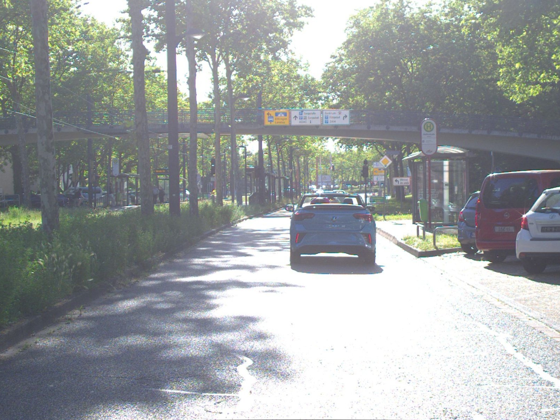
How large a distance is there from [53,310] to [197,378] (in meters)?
3.90

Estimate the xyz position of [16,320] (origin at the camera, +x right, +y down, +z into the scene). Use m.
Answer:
(-2.63, 1.09, 12.04)

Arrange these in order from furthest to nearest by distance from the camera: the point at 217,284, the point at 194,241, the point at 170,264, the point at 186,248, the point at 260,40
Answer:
1. the point at 260,40
2. the point at 194,241
3. the point at 186,248
4. the point at 170,264
5. the point at 217,284

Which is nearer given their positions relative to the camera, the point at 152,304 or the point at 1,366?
the point at 1,366

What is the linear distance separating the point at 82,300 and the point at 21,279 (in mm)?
3427

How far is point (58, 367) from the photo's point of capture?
10.4 meters

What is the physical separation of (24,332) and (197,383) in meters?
2.76

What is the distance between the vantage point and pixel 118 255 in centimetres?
1816

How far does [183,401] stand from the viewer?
28.4 ft

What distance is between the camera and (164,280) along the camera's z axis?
2000 centimetres

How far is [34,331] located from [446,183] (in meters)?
33.0

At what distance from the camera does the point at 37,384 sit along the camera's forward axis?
9461 millimetres

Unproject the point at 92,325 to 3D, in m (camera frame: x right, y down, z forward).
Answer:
(-2.10, 1.29, 13.50)

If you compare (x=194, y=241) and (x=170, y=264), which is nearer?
(x=170, y=264)

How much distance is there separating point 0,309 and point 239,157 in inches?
2242

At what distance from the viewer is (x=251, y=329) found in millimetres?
13178

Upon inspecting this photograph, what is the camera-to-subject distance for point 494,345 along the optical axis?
472 inches

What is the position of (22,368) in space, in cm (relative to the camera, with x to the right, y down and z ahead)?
(-219, 134, 1023)

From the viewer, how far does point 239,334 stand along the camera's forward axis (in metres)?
12.8

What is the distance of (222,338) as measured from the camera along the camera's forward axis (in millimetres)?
12579

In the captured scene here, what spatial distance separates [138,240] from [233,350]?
34.6 ft

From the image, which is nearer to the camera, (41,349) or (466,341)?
(41,349)

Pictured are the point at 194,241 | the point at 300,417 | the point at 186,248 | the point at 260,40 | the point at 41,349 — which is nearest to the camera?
the point at 300,417
